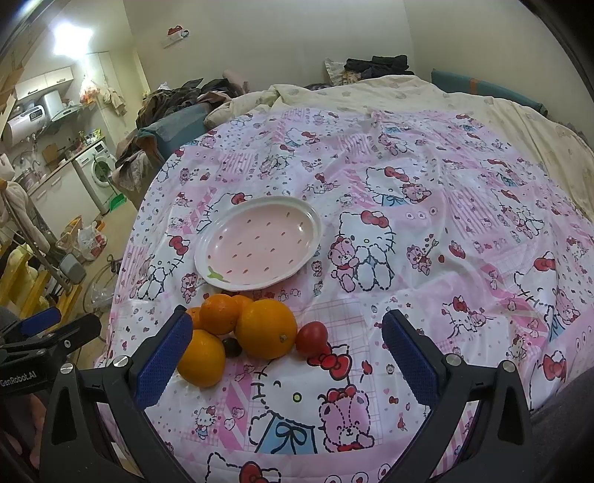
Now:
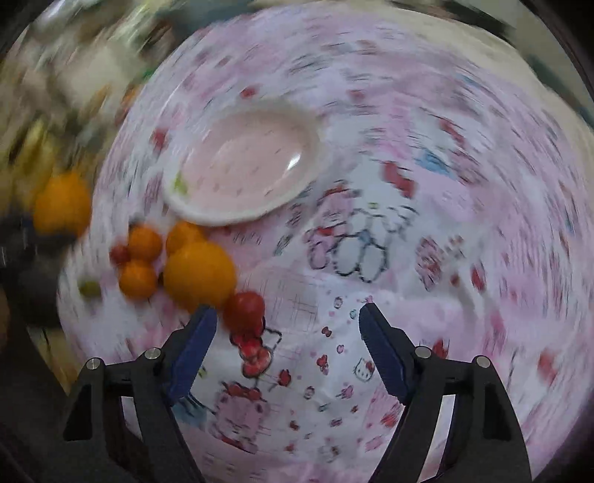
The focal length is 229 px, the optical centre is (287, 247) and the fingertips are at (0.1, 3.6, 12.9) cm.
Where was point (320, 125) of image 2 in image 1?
[308, 204]
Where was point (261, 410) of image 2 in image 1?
[362, 401]
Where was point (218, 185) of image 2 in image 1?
[246, 268]
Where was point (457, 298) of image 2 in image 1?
[449, 269]
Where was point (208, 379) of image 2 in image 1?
[305, 400]
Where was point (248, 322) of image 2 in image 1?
[318, 347]
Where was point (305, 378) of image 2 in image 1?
[381, 361]
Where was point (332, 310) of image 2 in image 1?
[373, 315]
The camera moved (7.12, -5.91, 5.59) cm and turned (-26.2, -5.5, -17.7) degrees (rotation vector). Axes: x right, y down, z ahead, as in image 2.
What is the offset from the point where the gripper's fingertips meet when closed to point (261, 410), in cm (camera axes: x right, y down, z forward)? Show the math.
Match in image 1: (362, 401)
Lens distortion: noticeable, but triangulation still works here
With the camera's turn undone = (362, 401) rotated by (26.2, 5.5, 17.7) degrees = (343, 296)
Parallax in y = 296 - 410 = -114 px
Pixels from centre = 296 - 247 = 49 px
Depth = (focal length · move down - pixels from centre · move ahead) / parallax = (229 · (-5.91) - 49 · 5.59) / (-114) = (-1353.39 - 273.91) / (-114) = -1627.3 / (-114) = 14.3 cm
Right of the camera ≈ -2.0 cm
Down from the camera ≈ 12.5 cm
Offset = (right, down, depth) - fingertips = (-2.0, 12.5, 14.3) - (0.1, 3.6, 12.9) = (-2.1, 8.9, 1.4) cm
If I closed now, would that point be between the fingertips? no
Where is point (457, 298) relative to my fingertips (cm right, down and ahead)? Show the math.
Match in image 1: (449, 269)
Lens distortion: too large to triangulate
Depth ≈ 16.8 cm
Right of the camera ≈ 16.0 cm
Down from the camera ≈ 4.8 cm
Offset = (right, down, depth) - fingertips = (16.0, 4.8, 16.8) - (0.1, 3.6, 12.9) = (15.9, 1.2, 3.9) cm
If I closed now, would that point be between the fingertips? no
